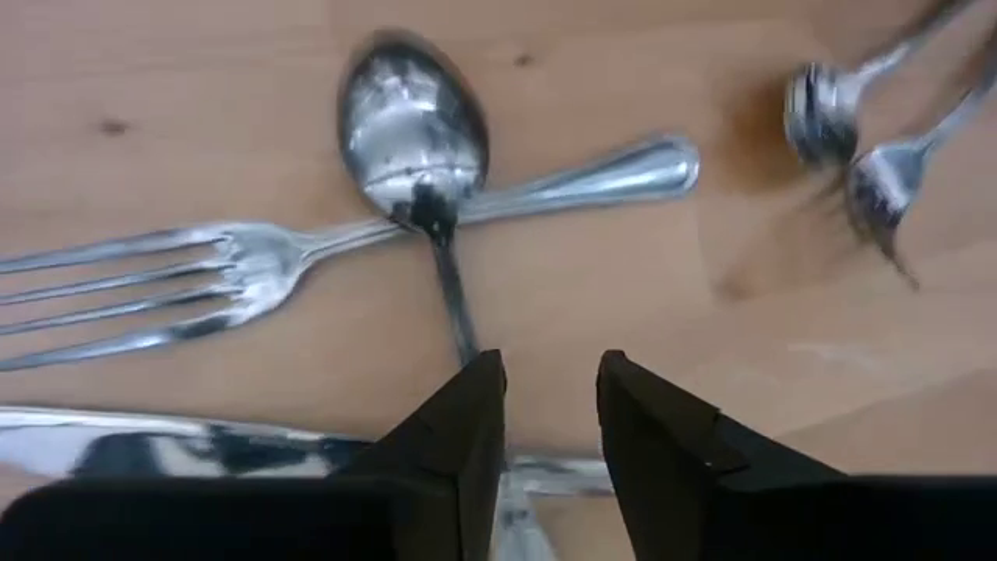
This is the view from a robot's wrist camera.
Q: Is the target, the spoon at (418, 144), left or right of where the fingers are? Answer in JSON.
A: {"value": "left"}
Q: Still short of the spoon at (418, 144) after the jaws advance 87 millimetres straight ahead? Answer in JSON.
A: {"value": false}
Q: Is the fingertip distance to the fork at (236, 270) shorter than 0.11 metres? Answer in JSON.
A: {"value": true}
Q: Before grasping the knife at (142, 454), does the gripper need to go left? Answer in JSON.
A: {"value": true}
